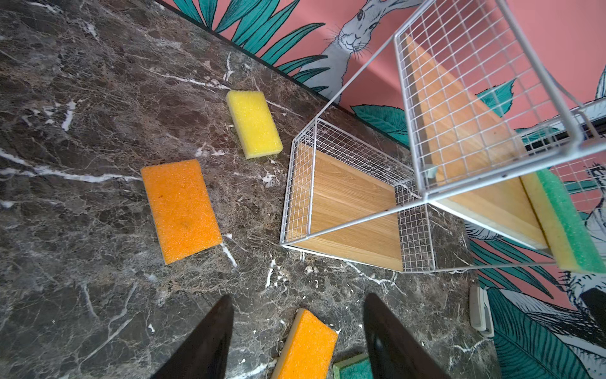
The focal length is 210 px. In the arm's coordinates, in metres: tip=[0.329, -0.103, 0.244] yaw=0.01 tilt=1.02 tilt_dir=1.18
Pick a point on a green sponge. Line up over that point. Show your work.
Green sponge: at (548, 183)
Going straight down, the gripper lands at: (202, 295)
Error right in the picture ≈ 0.354 m
Error up in the picture ≈ 0.120 m
Picture right, in the arm's axes = (cos(yaw), sin(yaw)) = (cos(0.01), sin(0.01)) = (1.000, 0.010)
Picture up, in the arm's axes = (-sin(yaw), cos(yaw)) = (-0.010, 1.000)
Move = error right · picture right + error up · picture up = 0.354 · (1.000, 0.010) + 0.120 · (-0.010, 1.000) = (0.353, 0.124) m
Goal = tip + move = (0.329, -0.103) + (0.353, 0.124) = (0.682, 0.021) m
Distance to move = √(0.353² + 0.124²) = 0.374 m
Lined up before the move (within 0.02 m)? 0.374 ≥ 0.02, so no
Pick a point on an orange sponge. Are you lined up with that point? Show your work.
Orange sponge: at (175, 187)
Going straight down, the gripper lands at: (202, 295)
Error right in the picture ≈ -0.056 m
Error up in the picture ≈ 0.120 m
Picture right, in the arm's axes = (cos(yaw), sin(yaw)) = (cos(0.01), sin(0.01)) = (1.000, 0.010)
Picture up, in the arm's axes = (-sin(yaw), cos(yaw)) = (-0.010, 1.000)
Move = error right · picture right + error up · picture up = -0.056 · (1.000, 0.010) + 0.120 · (-0.010, 1.000) = (-0.057, 0.119) m
Goal = tip + move = (0.329, -0.103) + (-0.057, 0.119) = (0.272, 0.016) m
Distance to move = √((-0.057)² + 0.119²) = 0.132 m
Lined up (within 0.02 m)? 0.132 ≥ 0.02, so no
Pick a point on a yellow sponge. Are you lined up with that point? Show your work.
Yellow sponge: at (249, 109)
Going straight down, the gripper lands at: (202, 295)
Error right in the picture ≈ 0.027 m
Error up in the picture ≈ 0.277 m
Picture right, in the arm's axes = (cos(yaw), sin(yaw)) = (cos(0.01), sin(0.01)) = (1.000, 0.010)
Picture up, in the arm's axes = (-sin(yaw), cos(yaw)) = (-0.010, 1.000)
Move = error right · picture right + error up · picture up = 0.027 · (1.000, 0.010) + 0.277 · (-0.010, 1.000) = (0.024, 0.277) m
Goal = tip + move = (0.329, -0.103) + (0.024, 0.277) = (0.353, 0.174) m
Distance to move = √(0.024² + 0.277²) = 0.278 m
Lined up (within 0.02 m)? 0.278 ≥ 0.02, so no
